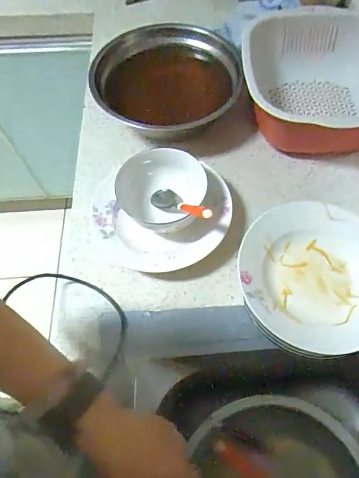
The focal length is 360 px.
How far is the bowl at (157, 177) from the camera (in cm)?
52.4
